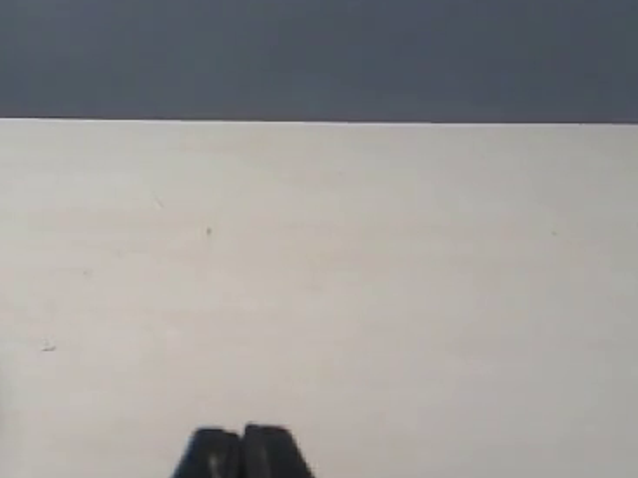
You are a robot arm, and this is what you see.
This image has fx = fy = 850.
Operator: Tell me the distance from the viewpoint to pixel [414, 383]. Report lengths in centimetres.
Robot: 38.1 centimetres
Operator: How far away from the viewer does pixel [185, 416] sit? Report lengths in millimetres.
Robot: 358 millimetres
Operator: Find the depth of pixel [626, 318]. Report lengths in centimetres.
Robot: 42.7 centimetres
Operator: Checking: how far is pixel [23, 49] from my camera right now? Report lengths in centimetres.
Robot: 88.4 centimetres
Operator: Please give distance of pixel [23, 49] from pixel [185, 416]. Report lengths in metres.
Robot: 0.644 metres
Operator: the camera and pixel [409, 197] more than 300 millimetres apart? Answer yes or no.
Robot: Yes
